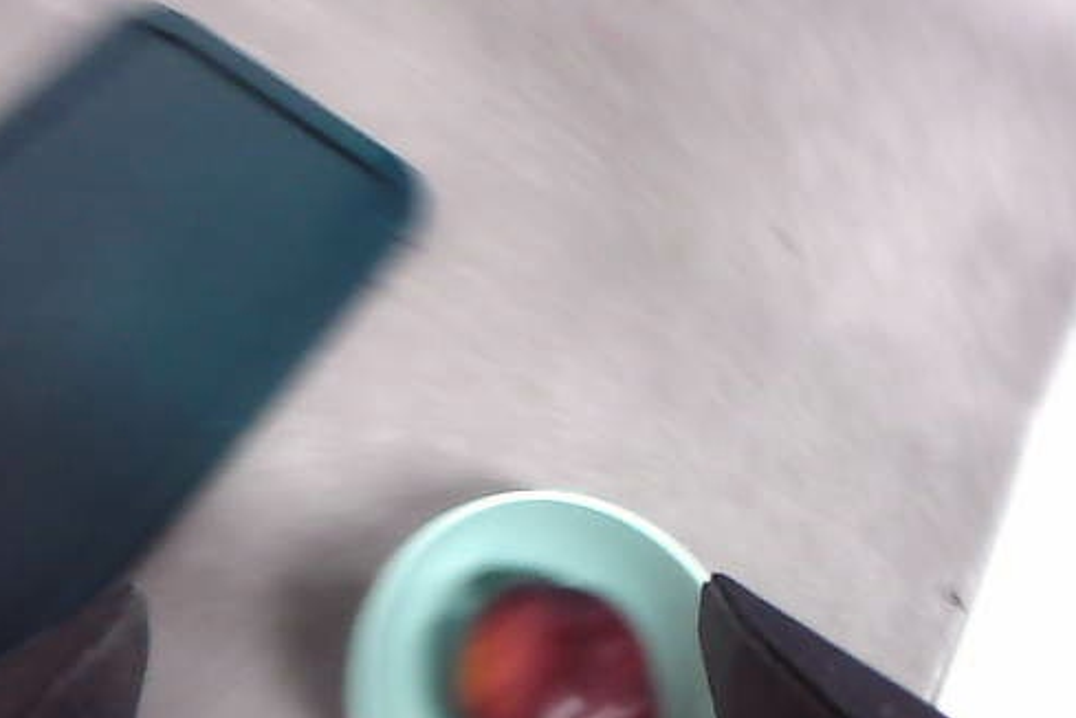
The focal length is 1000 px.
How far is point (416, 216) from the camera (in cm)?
41.6
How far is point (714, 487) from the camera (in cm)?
38.6
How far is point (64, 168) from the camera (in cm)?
39.7
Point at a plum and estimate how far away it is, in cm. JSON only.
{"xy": [564, 681], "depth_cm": 29.8}
